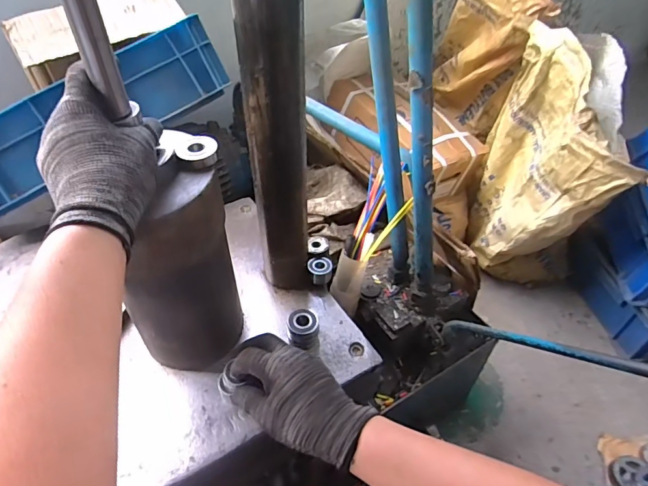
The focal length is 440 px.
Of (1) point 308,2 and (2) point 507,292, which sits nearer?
(1) point 308,2

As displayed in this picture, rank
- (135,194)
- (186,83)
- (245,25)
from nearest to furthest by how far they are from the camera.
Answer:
(135,194) < (245,25) < (186,83)

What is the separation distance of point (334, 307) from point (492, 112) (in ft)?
2.664

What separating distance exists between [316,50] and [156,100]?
23.18 inches

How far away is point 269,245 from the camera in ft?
1.927

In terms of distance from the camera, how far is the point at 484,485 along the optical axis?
361mm

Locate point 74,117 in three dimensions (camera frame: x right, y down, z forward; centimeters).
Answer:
(-18.6, -9.3, 31.5)

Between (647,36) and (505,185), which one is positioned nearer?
(505,185)

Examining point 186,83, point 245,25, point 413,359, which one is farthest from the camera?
point 413,359

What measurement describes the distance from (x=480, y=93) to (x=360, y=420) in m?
1.006

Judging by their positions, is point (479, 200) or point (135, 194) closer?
point (135, 194)

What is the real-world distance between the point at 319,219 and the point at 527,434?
0.634 metres

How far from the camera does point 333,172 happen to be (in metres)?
0.979

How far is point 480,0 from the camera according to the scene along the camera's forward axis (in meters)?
0.996

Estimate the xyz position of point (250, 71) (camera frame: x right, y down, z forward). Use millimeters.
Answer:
(-70, -161, 408)

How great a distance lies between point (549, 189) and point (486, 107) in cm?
37.3

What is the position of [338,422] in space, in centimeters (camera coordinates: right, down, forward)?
(1.3, 16.8, 41.4)

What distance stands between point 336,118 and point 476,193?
61.0 cm

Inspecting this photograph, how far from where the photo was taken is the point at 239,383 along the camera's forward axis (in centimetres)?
48.6

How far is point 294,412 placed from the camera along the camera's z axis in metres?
0.420

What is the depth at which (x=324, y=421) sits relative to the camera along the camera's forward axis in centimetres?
41.2

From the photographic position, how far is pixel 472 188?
3.941 feet

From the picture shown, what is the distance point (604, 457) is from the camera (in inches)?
36.49
